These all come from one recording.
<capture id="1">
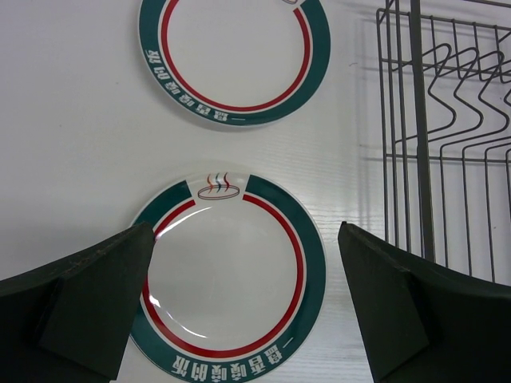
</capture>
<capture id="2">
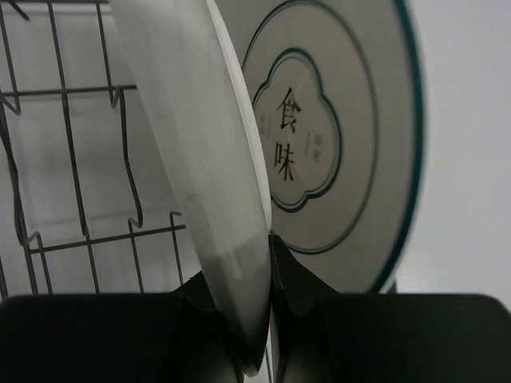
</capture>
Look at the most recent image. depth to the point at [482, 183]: 34.0 cm
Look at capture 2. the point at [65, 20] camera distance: 23.2 cm
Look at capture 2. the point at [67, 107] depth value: 23.6 cm
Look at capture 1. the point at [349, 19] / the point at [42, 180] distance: 37.0 cm
